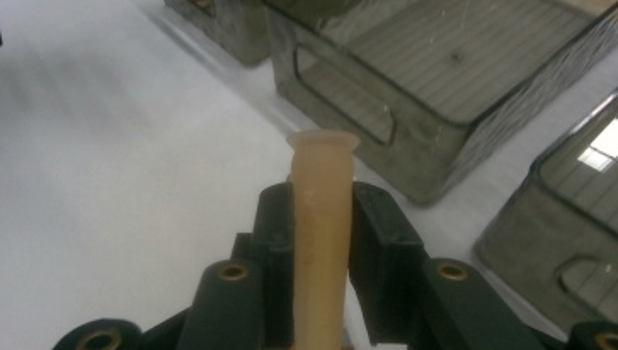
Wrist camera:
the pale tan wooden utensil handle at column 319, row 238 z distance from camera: 8 cm
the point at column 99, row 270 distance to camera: 21 cm
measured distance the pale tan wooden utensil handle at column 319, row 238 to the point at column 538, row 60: 30 cm
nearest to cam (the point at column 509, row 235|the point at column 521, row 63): the point at column 509, row 235
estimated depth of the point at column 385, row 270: 7 cm
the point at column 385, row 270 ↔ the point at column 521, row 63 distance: 30 cm
